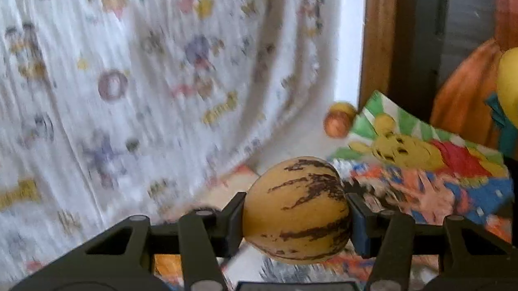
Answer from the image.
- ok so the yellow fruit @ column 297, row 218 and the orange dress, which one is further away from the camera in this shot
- It's the orange dress.
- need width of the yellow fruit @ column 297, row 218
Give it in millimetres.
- It measures about 46 mm.
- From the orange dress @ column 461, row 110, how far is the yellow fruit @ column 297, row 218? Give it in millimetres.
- That's roughly 901 mm.
